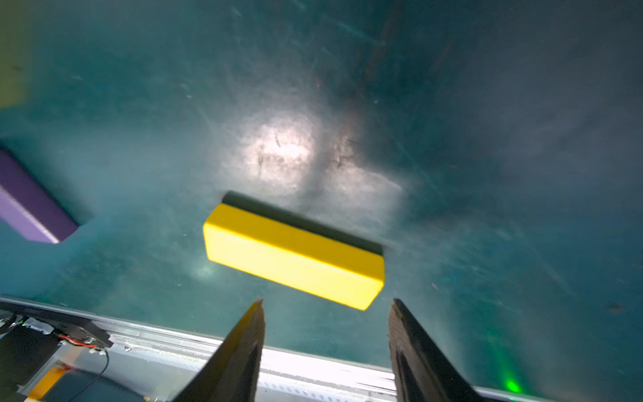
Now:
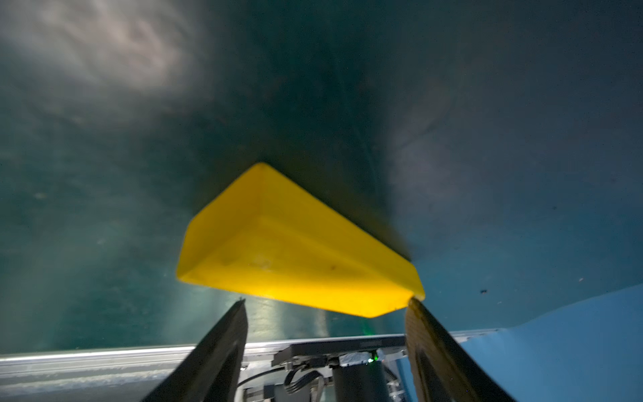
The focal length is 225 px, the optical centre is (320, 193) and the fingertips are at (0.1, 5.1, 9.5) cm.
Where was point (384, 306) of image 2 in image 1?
[366, 297]
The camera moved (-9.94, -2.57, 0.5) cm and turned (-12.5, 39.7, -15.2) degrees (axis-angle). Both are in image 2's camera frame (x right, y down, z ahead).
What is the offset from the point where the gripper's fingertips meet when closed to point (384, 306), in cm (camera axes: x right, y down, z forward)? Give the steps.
In image 1: (366, 297)
Lens distortion: small
Corrected for the turn = (366, 297) rotated by (12.5, -39.7, 15.2) degrees = (177, 238)
Parallax in x = 177 − 384 = -207 px
Pixels from centre = 177 − 320 = -143 px
Depth = (focal length × move right − pixels from centre × move ahead) ÷ parallax = (225 × (-9.94) − (-143) × 0.5) ÷ (-207) = (-2236.5 − (-71.5)) ÷ (-207) = -2165 ÷ (-207) = 10.5 cm
Right of the camera ≈ 3.0 cm
Down from the camera ≈ 4.9 cm
Offset = (right, down, depth) − fingertips = (3.0, 4.9, 10.5) − (0.1, 5.1, 9.5) = (2.9, -0.2, 1.0) cm
If I closed now, would that point be between the fingertips? maybe
